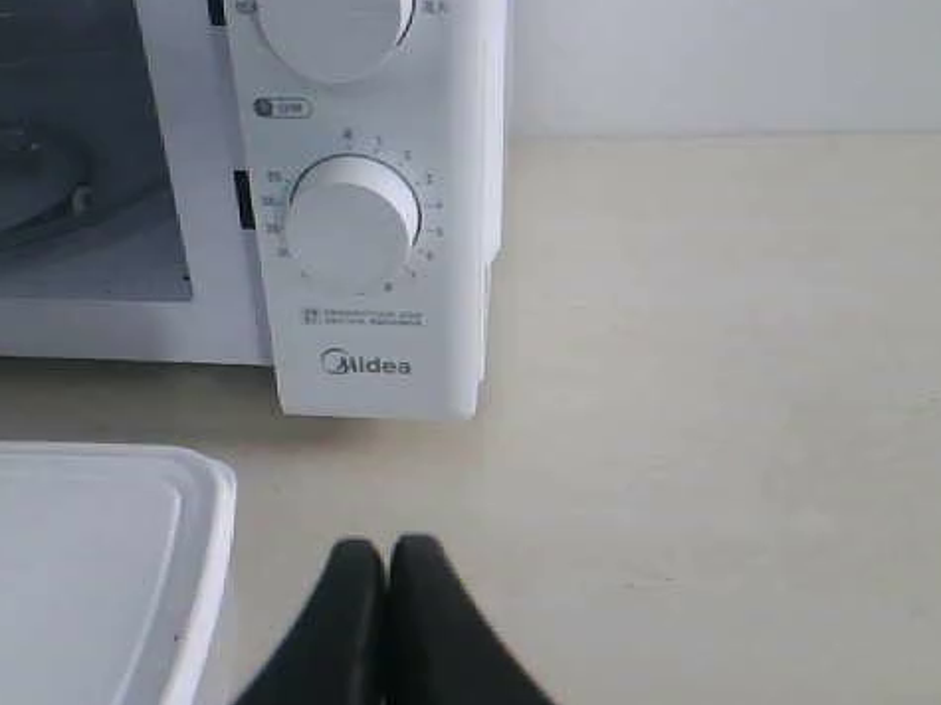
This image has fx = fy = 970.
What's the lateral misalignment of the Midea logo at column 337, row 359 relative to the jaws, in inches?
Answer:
Left by 0.7 inches.
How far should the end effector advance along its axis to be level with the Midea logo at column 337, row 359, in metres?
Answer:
Roughly 0.252 metres.
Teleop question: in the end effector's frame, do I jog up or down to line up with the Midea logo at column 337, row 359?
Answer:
Down.
